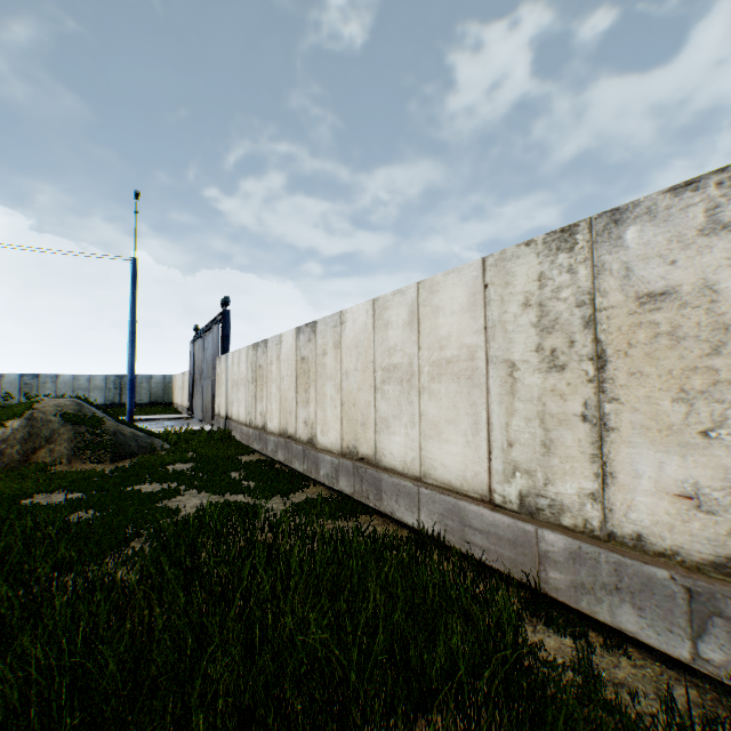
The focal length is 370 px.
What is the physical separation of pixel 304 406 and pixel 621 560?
22.9 ft

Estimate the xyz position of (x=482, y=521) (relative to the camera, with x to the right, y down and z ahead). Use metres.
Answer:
(1.38, 1.84, 4.32)

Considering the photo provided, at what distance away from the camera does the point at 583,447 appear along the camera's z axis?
342cm

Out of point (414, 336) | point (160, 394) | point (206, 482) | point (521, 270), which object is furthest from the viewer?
point (160, 394)

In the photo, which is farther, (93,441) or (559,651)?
(93,441)

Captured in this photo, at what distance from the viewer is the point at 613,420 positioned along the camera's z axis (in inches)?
126

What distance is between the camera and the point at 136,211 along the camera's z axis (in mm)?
15750

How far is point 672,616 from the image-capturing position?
2797 millimetres

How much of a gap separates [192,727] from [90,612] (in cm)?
231

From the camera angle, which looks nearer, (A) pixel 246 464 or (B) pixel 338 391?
(B) pixel 338 391

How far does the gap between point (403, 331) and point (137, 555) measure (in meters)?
4.77

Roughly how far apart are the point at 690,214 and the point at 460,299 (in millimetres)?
2338

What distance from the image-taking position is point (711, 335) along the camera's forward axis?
8.79 ft

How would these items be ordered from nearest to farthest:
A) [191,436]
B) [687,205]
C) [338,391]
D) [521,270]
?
[687,205], [521,270], [338,391], [191,436]

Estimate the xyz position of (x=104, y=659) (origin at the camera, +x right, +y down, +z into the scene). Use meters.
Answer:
(-1.91, 2.15, 2.67)

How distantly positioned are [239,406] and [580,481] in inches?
516

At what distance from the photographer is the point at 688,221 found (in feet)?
9.21

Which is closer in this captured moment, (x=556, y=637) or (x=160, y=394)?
(x=556, y=637)

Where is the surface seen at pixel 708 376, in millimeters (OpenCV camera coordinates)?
(2520, 80, 2684)

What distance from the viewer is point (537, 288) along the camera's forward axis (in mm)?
3848

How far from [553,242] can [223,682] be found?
4.52 m

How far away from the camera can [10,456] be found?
31.9 feet

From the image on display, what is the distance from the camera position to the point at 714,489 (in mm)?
2641
